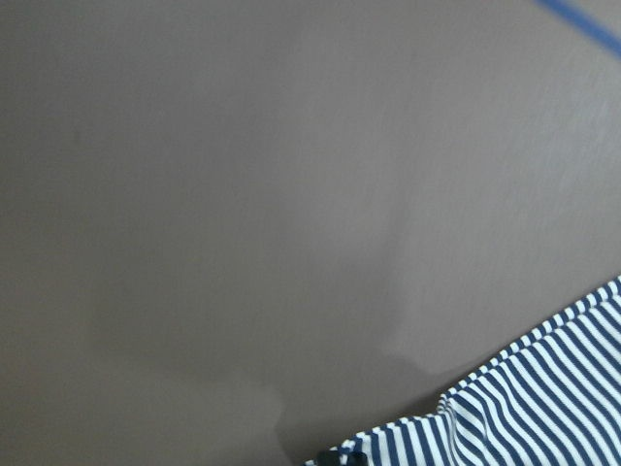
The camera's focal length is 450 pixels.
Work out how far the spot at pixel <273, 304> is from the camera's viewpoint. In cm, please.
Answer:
19.2 cm
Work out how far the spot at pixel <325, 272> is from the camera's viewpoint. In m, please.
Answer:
0.195 m
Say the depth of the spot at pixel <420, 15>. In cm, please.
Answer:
21.2 cm
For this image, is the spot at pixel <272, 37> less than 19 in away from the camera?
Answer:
yes
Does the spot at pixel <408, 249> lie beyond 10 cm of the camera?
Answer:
yes
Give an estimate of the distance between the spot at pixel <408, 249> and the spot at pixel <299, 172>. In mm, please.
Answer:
59 mm
